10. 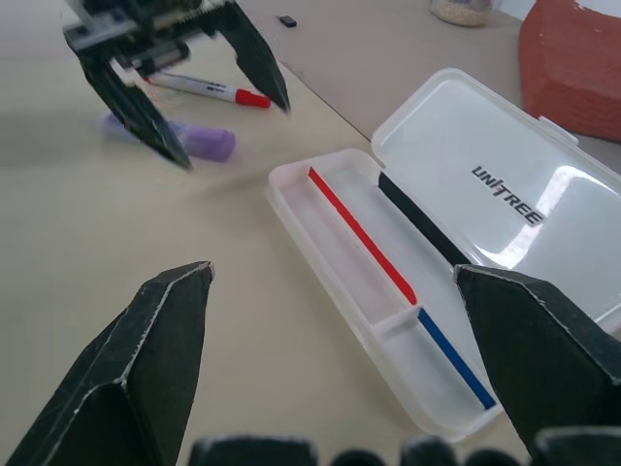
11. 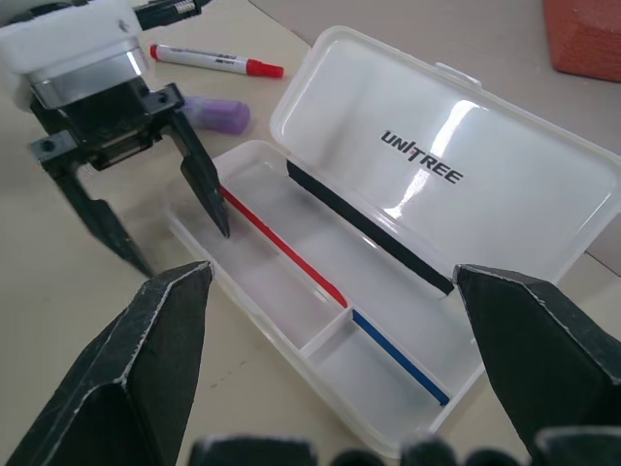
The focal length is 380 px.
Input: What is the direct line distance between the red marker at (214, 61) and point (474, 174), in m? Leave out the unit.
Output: 0.255
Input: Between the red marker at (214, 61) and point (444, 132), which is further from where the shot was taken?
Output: red marker at (214, 61)
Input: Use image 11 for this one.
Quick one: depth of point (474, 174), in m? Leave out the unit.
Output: 0.204
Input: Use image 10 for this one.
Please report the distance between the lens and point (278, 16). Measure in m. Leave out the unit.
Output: 0.510
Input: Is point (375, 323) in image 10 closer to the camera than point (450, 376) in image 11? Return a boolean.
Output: False
